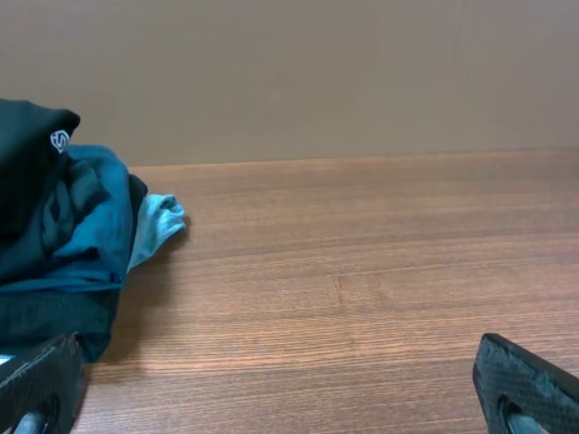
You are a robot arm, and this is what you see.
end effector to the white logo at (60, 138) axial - 12 inches
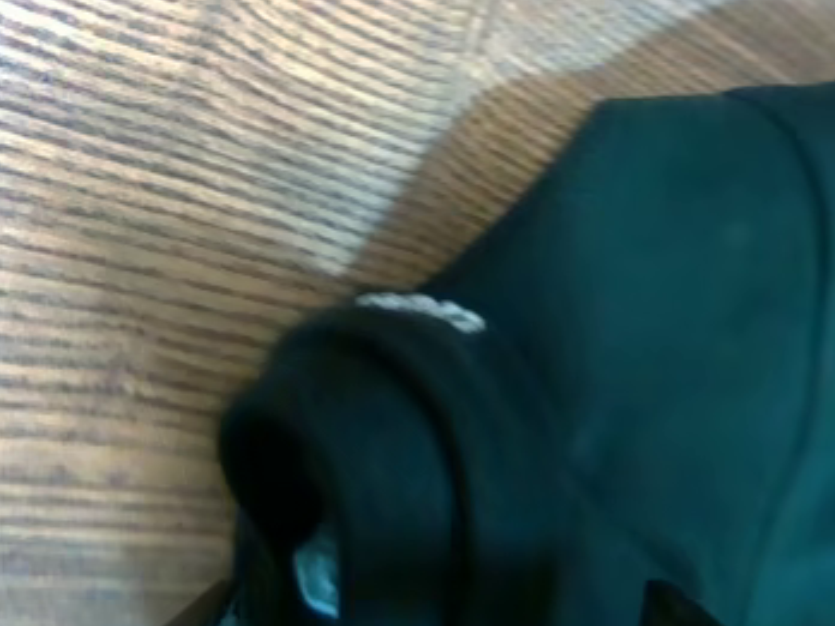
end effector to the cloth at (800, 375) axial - 2 inches
